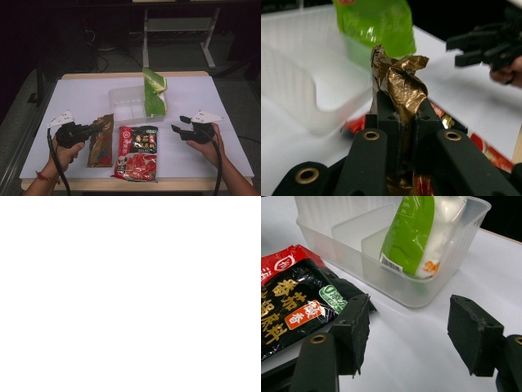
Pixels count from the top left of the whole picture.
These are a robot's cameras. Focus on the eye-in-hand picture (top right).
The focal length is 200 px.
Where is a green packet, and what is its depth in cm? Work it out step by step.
Pixel: (378, 16)
Opposite edges: (337, 19), (411, 19)
Size in pixels = 411 - 337 = 74 px
True size ~ 12.2 cm
Depth = focal length * true size / size in pixels = 200 * 12.2 / 74 = 33.0 cm
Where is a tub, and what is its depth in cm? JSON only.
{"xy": [293, 64], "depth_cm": 19.0}
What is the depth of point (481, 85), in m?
0.448
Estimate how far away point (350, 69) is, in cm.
26.8
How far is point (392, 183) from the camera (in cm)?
9.1
